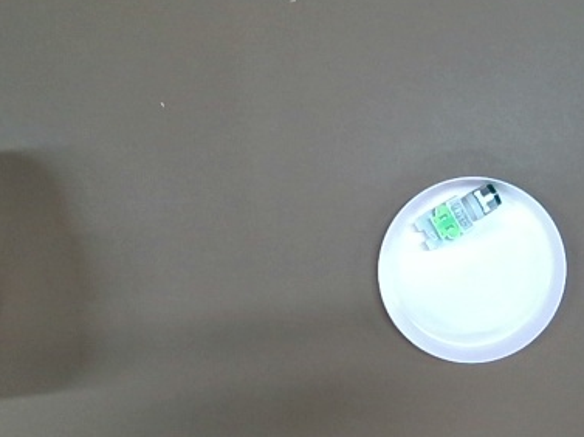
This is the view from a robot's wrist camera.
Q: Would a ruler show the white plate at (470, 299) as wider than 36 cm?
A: No.
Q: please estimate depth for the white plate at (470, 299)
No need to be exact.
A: Approximately 61 cm.
